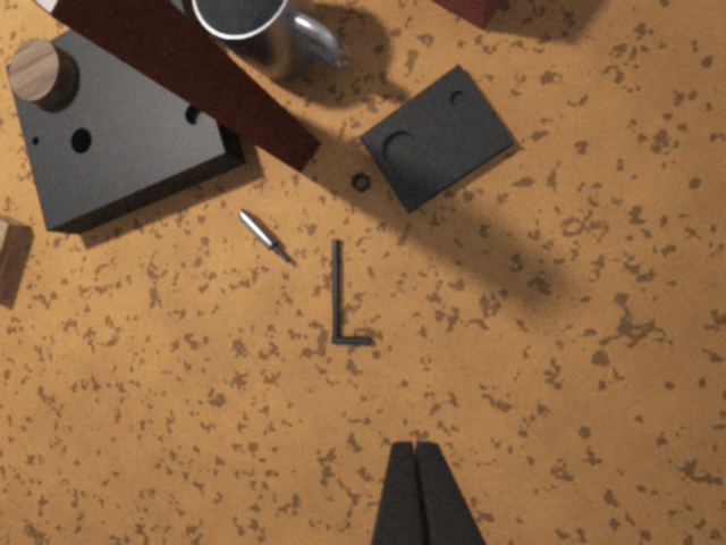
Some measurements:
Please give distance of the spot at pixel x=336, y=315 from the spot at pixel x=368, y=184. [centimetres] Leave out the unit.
9.9
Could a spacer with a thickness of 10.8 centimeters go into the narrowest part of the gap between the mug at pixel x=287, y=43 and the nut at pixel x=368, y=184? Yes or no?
No
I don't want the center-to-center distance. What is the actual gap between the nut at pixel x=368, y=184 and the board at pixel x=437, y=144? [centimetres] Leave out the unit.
0.9
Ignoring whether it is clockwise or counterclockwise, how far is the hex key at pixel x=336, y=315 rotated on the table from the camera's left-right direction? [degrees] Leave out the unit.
90
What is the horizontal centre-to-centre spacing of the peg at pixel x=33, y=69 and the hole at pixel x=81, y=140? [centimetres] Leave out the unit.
6.3
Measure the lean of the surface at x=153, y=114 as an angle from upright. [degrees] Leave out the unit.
90
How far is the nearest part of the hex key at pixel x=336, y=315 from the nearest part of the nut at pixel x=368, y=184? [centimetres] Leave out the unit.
3.8
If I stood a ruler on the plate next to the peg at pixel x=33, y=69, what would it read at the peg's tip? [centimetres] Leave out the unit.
1.5
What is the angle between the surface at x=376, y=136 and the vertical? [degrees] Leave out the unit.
90
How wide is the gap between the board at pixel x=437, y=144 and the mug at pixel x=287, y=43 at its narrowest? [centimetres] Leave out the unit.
4.0
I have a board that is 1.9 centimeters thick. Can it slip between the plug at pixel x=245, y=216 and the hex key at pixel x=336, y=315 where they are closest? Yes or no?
Yes
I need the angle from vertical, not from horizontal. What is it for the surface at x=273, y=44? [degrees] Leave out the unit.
1
